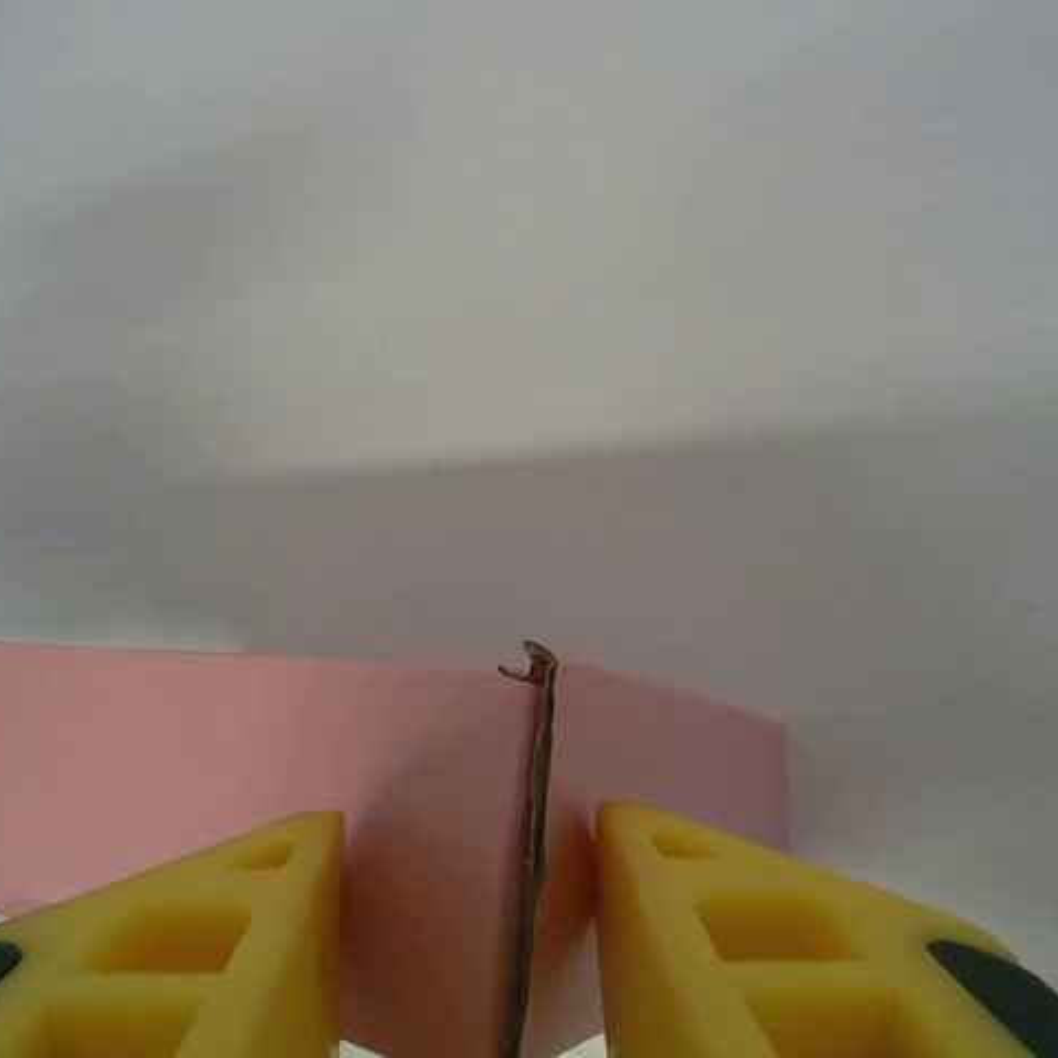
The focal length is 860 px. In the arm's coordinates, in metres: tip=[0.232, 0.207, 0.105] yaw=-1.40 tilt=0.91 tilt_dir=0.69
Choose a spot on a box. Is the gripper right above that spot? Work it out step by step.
Box: at (199, 750)
Going straight down, the gripper lands at: (476, 854)
Error right in the image ≈ -0.038 m
Error up in the image ≈ 0.013 m
Image right, in the arm's axes = (cos(yaw), sin(yaw)) = (cos(-1.40), sin(-1.40)) = (0.170, -0.985)
Image up, in the arm's axes = (-sin(yaw), cos(yaw)) = (0.985, 0.170)
Move = error right × image right + error up × image up = -0.038 × (0.170, -0.985) + 0.013 × (0.985, 0.170) = (0.006, 0.040) m
Goal = tip + move = (0.232, 0.207) + (0.006, 0.040) = (0.238, 0.247) m
Length of the move = √(0.006² + 0.040²) = 0.040 m
Lined up (within 0.02 m)? 0.040 ≥ 0.02, so no
